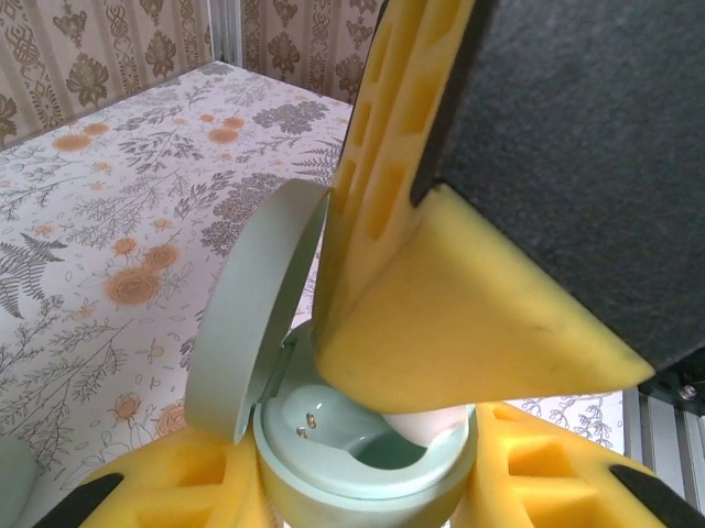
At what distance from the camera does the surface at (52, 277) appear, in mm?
377
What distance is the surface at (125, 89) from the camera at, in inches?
26.0
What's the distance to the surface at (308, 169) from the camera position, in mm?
557
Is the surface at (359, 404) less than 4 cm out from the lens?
no
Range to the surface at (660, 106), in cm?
3.7
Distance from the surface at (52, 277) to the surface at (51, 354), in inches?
3.3
